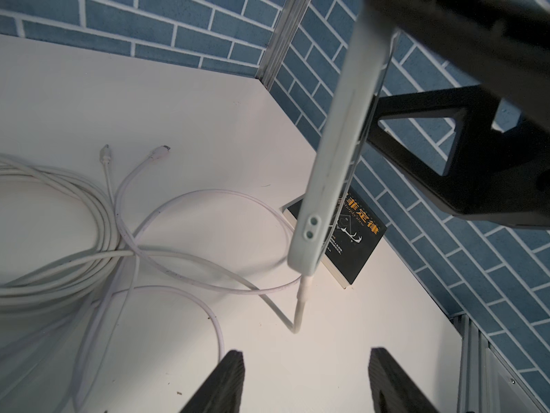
- Does the black book lie left or right of the jaws? Use a full sentence.
- Relative to the end effector, the black book falls on the right.
- For this image, determine the depth of the black book. Answer in meters. Use a full sentence.
- Looking through the camera, the black book is about 0.423 metres away.
